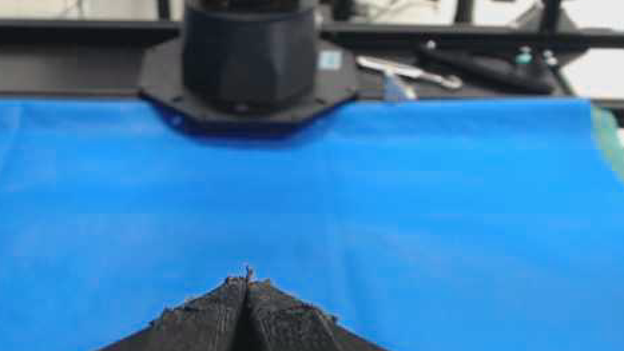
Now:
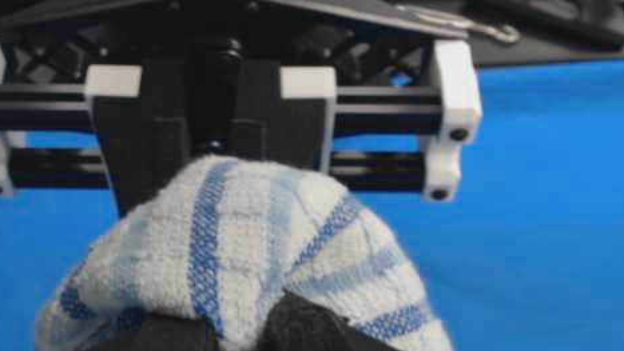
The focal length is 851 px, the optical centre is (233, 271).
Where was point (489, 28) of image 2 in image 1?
[437, 77]
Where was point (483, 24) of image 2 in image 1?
[431, 73]
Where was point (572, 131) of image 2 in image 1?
[502, 150]
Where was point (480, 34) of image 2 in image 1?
[429, 81]
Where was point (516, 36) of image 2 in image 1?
[459, 84]
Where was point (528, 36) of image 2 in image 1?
[471, 86]
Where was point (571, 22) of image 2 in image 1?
[507, 76]
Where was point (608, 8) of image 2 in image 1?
[539, 70]
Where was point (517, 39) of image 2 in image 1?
[461, 86]
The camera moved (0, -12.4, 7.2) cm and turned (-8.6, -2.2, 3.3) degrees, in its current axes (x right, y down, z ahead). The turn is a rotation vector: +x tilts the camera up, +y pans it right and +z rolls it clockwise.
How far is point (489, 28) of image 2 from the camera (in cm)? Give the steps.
Same point in image 1: (437, 77)
Lens distortion: small
With the camera's turn undone = (437, 77) rotated by (8.6, 2.2, -3.3) degrees = (467, -79)
Disparity in y = -79 - 28 = -107 px
Pixels from centre = -79 - 271 = -350 px
Depth = (focal length × move down - pixels from centre × move ahead) / disparity = (851 × (-12.4) - (-350) × 7.2) / (-107) = (-10552.4 - (-2520)) / (-107) = -8032.4 / (-107) = 75.1 cm
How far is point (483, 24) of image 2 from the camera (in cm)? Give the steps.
Same point in image 1: (431, 73)
Lens distortion: small
With the camera's turn undone = (431, 73) rotated by (8.6, 2.2, -3.3) degrees = (460, -83)
Disparity in y = -83 - 24 = -107 px
Pixels from centre = -83 - 271 = -354 px
Depth = (focal length × move down - pixels from centre × move ahead) / disparity = (851 × (-12.4) - (-354) × 7.2) / (-107) = (-10552.4 - (-2548.8)) / (-107) = -8003.6 / (-107) = 74.8 cm
